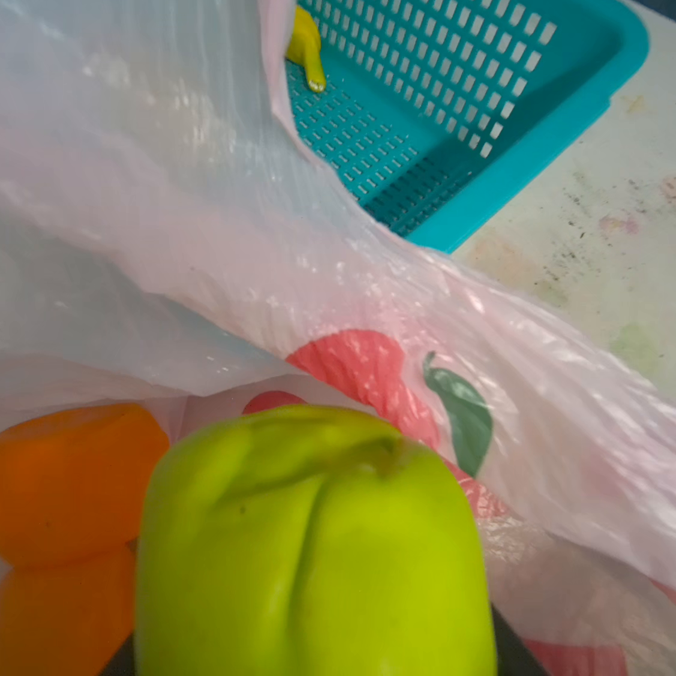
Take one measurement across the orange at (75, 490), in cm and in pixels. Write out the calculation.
True size: about 5.6 cm
Endpoints: (53, 413), (94, 553)
Size in pixels = sqrt((94 - 53)^2 + (553 - 413)^2) = 146 px
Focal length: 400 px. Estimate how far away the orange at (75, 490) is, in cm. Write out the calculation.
Distance = focal length * true size / size in pixels = 400 * 5.6 / 146 = 15.3 cm
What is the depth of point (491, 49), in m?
0.253
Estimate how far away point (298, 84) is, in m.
0.338
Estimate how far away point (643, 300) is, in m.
0.267
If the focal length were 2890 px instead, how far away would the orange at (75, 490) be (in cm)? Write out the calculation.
Distance = focal length * true size / size in pixels = 2890 * 5.6 / 146 = 110.8 cm
